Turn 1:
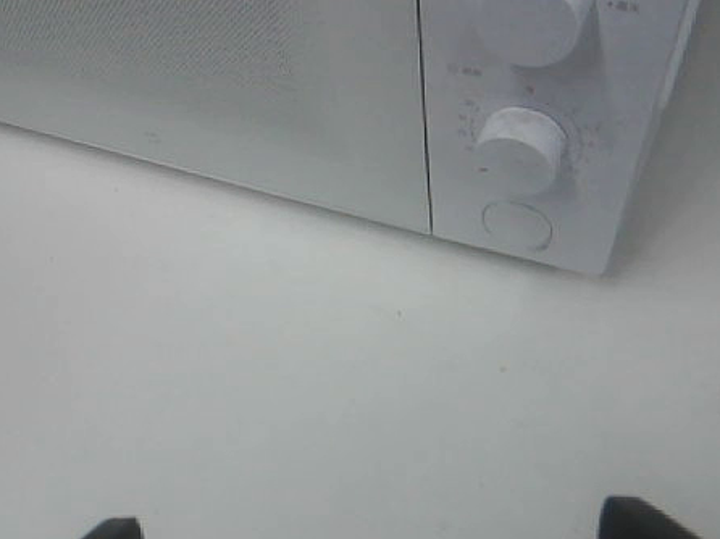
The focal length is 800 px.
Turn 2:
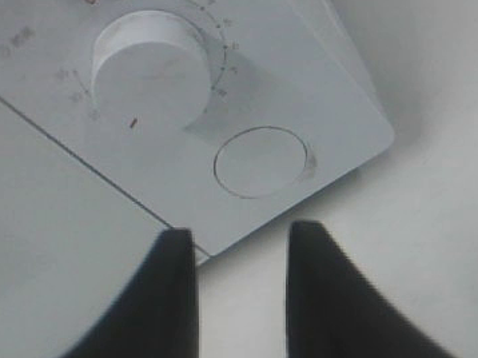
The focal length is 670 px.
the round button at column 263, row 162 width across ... 4 centimeters
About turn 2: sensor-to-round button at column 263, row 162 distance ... 25 centimeters
